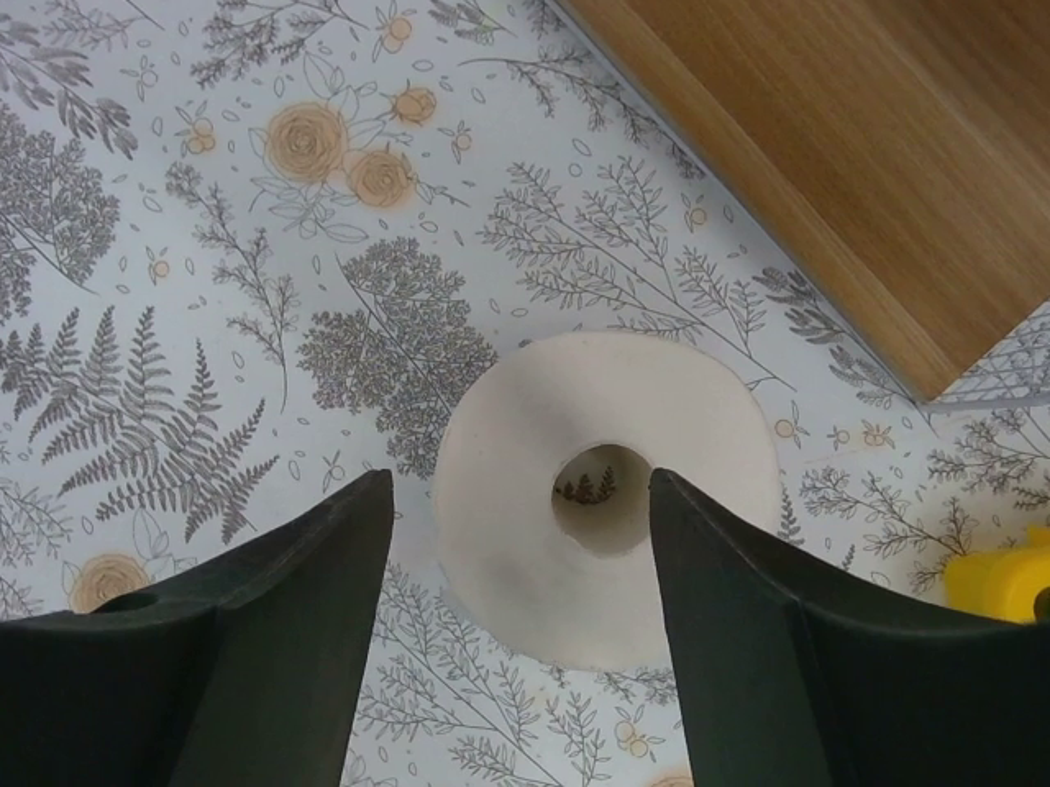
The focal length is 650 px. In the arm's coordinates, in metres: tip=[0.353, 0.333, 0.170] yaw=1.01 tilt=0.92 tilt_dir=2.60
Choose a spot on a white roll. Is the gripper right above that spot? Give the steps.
White roll: pixel (545, 553)
Where the gripper would land: (527, 471)
Error right in the picture ≈ 0.005 m
Error up in the picture ≈ -0.025 m
Picture right, in the arm's axes = (cos(yaw), sin(yaw)) = (cos(1.01), sin(1.01)) = (0.532, 0.847)
Picture up, in the arm's axes = (-sin(yaw), cos(yaw)) = (-0.847, 0.532)
Move = error right × picture right + error up × picture up = 0.005 × (0.532, 0.847) + (-0.025) × (-0.847, 0.532) = (0.024, -0.009) m
Goal = tip + move = (0.353, 0.333) + (0.024, -0.009) = (0.377, 0.324) m
Length of the move = √(0.024² + (-0.009)²) = 0.026 m
Lined up (within 0.02 m)? 0.026 ≥ 0.02, so no
